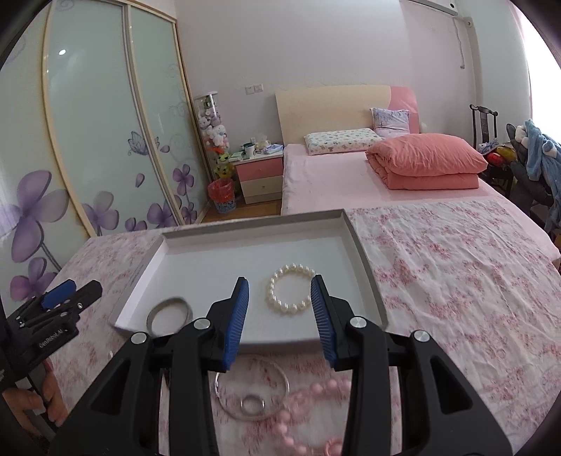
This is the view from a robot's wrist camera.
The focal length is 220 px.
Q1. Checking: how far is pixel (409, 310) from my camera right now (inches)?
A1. approximately 7.7 inches

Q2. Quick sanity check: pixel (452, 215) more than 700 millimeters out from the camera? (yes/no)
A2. no

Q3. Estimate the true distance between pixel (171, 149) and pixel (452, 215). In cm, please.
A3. approximately 191.1 centimeters

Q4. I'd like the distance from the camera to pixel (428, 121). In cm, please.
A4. approximately 182.2 centimeters

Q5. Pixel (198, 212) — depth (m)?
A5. approximately 2.027 meters

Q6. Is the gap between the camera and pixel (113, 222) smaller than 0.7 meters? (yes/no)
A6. no

